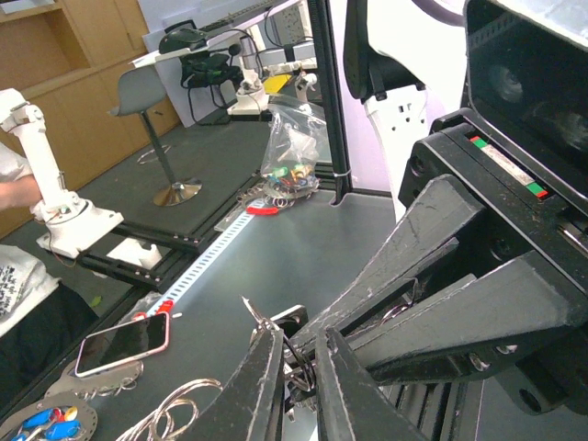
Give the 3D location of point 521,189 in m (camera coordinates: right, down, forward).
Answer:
(0.070, -0.010, 0.107)

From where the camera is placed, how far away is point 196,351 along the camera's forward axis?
567mm

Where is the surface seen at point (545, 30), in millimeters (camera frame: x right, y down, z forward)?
(43, -32, 60)

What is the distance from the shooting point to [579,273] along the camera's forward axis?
9.1cm

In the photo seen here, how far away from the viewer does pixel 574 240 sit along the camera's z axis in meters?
0.10

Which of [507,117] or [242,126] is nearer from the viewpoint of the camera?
[507,117]

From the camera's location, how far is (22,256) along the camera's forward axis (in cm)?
85.3

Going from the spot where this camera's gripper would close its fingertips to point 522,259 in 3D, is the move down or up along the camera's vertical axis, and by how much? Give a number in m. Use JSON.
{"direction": "up", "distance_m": 0.023}

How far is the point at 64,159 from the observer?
303.4cm

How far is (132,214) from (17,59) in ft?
5.04

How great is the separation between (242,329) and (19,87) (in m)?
3.23

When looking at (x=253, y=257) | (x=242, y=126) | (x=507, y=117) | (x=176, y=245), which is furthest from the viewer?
(x=242, y=126)

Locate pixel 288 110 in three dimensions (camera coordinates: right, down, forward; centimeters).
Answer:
(-0.3, -27.0, 87.6)

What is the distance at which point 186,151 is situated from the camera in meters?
3.30

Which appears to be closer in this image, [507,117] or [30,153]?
[507,117]

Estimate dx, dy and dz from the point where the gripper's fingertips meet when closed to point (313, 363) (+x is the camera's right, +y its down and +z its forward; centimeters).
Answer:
(0.4, 0.9, 1.2)

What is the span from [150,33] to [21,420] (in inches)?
141.73

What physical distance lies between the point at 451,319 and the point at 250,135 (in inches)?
131.36

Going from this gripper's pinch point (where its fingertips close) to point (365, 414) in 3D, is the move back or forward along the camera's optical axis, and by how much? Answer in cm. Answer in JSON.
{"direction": "back", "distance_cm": 4.3}

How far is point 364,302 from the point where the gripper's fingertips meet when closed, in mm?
24

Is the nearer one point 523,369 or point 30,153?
point 523,369

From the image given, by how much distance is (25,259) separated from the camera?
0.85 meters

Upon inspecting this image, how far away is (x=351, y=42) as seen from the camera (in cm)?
38.4

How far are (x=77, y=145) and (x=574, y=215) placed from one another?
142.04 inches

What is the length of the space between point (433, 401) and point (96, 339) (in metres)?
0.55

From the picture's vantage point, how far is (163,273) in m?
0.73

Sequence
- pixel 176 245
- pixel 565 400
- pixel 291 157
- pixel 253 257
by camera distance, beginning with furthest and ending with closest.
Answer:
pixel 291 157, pixel 176 245, pixel 253 257, pixel 565 400
